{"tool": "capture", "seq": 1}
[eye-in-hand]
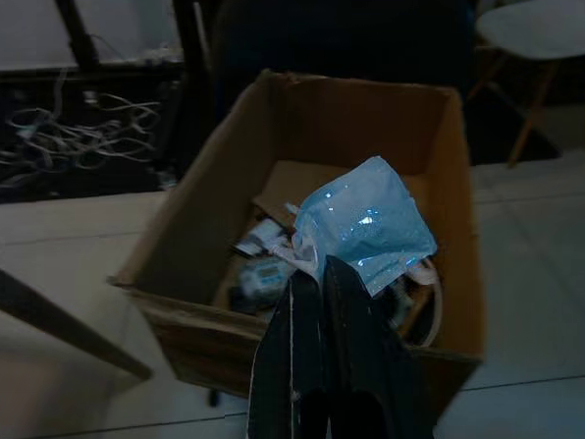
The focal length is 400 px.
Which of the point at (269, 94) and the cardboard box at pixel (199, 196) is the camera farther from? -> the point at (269, 94)
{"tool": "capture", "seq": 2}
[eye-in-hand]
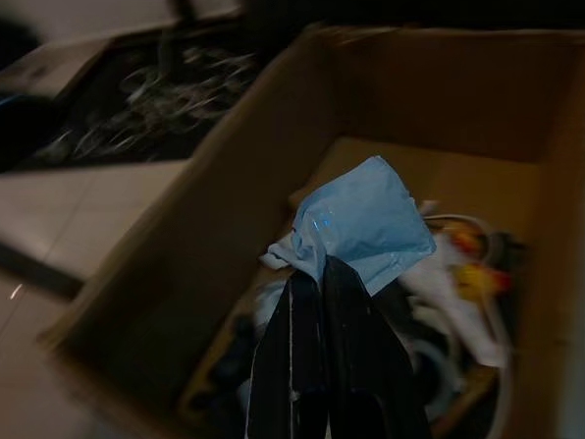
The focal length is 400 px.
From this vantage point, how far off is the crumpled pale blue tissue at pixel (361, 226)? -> about 12.0 cm
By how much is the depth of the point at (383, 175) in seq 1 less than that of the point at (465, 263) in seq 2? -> 21.2 cm
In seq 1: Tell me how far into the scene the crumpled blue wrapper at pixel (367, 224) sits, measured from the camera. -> about 12.7 cm
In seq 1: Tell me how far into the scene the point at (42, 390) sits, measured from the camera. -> about 87.0 cm
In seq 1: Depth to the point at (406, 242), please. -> about 13.0 cm
